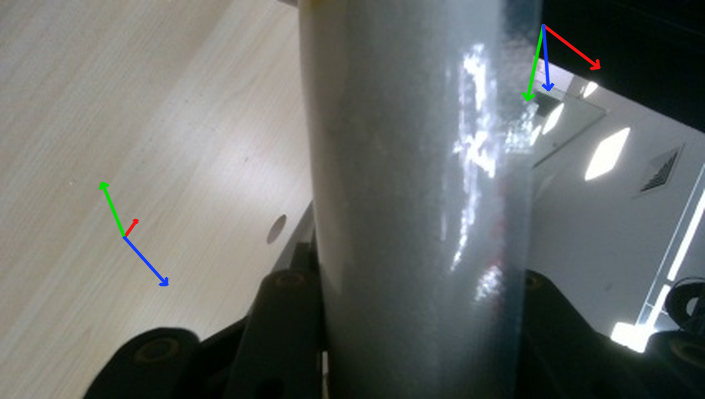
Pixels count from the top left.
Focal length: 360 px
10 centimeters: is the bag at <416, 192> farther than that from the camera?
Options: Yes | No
No
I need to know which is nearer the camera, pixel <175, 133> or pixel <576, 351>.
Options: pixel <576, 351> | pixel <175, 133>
pixel <576, 351>
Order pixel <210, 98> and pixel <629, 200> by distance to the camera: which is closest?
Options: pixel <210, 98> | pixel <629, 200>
pixel <210, 98>
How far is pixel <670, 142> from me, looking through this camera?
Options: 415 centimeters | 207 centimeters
207 centimeters
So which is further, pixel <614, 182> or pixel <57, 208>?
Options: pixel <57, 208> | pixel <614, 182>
pixel <614, 182>
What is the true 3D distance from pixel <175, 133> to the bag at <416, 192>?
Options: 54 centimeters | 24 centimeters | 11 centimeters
24 centimeters
